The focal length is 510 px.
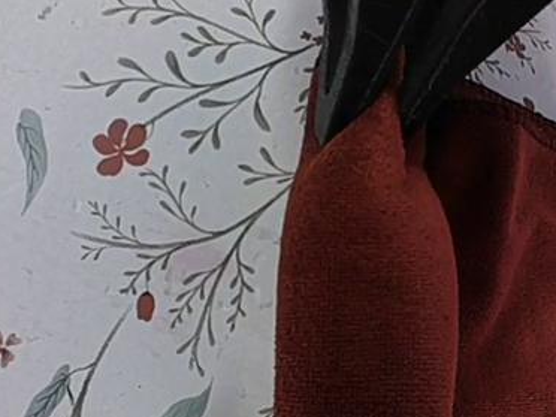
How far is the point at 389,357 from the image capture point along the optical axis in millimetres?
107

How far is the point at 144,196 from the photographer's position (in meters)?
0.149

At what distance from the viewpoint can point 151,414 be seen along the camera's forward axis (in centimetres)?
13.6

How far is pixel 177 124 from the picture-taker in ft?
0.512

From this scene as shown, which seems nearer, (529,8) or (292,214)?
(529,8)

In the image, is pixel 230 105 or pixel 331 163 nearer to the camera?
pixel 331 163

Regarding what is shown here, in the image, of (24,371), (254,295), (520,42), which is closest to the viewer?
(24,371)

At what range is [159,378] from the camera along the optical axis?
13.9cm

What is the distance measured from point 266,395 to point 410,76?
10.0 centimetres

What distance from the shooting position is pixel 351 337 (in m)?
0.110

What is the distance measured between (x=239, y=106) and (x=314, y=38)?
0.041 meters

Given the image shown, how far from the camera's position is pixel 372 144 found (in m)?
0.123

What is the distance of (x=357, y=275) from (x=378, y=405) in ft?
0.097

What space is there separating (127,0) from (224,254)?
9.2 cm

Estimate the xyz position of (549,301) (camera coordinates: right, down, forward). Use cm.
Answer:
(9.9, 3.4, 16.6)

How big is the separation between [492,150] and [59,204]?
0.458ft

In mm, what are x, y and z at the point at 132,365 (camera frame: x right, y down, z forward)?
(-42, 45, 138)

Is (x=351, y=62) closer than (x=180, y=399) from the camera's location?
Yes

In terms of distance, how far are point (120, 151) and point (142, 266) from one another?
0.116 ft

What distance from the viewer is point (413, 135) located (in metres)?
0.134

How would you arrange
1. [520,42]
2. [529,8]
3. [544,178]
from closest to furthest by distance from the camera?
[529,8] → [544,178] → [520,42]

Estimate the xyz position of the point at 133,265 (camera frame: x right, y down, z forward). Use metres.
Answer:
(-0.042, 0.016, 0.144)

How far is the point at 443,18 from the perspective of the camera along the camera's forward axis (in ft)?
0.365
